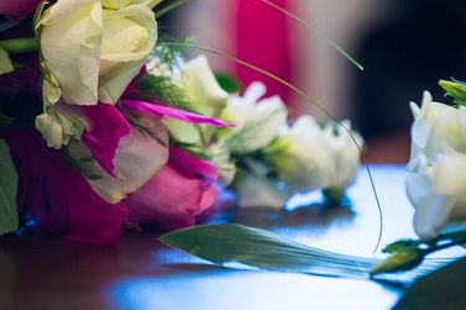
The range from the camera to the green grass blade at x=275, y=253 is 0.894 m.
